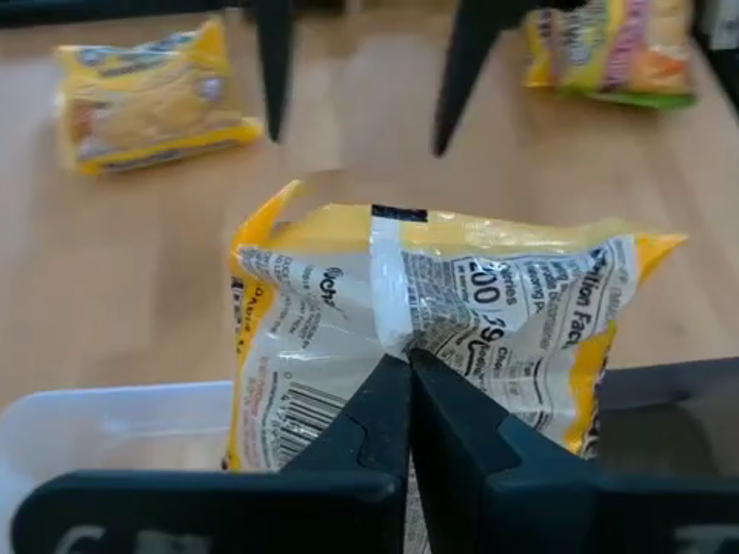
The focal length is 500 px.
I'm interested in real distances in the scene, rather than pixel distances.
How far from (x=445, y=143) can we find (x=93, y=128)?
0.855 feet

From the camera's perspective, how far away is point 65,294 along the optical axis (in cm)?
32.9

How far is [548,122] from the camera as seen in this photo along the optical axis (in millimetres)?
404

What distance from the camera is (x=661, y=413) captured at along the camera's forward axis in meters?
0.311

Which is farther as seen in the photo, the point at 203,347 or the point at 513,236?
the point at 203,347

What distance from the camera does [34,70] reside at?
0.410 meters

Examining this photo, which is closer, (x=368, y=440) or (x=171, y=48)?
(x=368, y=440)

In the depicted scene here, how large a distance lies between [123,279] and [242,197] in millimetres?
100

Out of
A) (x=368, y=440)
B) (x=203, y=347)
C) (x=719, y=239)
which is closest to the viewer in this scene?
(x=368, y=440)

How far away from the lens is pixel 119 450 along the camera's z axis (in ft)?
0.960

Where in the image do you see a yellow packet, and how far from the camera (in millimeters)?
(439, 331), 112 millimeters

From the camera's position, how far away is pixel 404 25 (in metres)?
0.445

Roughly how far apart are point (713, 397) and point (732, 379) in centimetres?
3.1

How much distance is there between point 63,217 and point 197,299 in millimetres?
122

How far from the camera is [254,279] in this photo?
0.124 m

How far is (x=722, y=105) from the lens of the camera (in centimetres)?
42.3

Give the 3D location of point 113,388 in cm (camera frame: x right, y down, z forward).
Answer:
(-16.1, 7.0, 30.7)

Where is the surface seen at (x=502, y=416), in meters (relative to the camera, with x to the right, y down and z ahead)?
(0.020, 0.021, 0.074)
